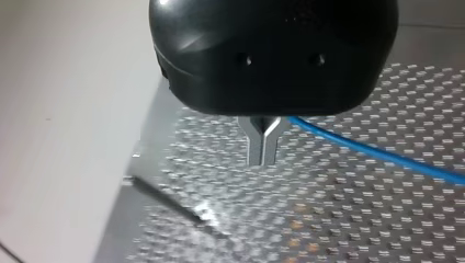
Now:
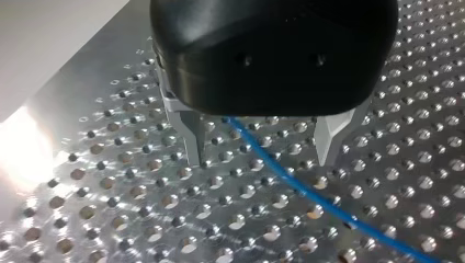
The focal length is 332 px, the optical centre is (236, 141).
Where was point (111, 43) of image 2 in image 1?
[136, 172]
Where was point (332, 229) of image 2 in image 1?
out of view
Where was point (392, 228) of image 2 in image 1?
out of view
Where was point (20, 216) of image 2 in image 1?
out of view
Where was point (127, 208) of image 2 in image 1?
out of view
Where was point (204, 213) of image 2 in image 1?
out of view
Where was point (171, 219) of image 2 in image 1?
out of view
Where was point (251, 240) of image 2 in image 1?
out of view
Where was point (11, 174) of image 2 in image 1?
out of view
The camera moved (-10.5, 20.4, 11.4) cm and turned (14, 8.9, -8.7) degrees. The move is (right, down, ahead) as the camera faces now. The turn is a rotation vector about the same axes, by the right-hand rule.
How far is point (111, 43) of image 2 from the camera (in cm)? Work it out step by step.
In image 1: (136, 172)
Lens distortion: small
With the camera's turn undone = (136, 172) rotated by (-14, -8.9, 8.7) degrees = (59, 240)
Parallax in y = 240 - 43 = 197 px
Pixels from centre = 240 - 141 = 99 px
Depth = (focal length * move down - pixels from centre * move ahead) / parallax = (332 * 20.4 - 99 * 11.4) / 197 = (6772.8 - 1128.6) / 197 = 5644.2 / 197 = 28.7 cm
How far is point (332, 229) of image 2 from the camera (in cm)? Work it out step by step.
In image 1: out of view, so can't triangulate
Estimated depth ~ 18.3 cm
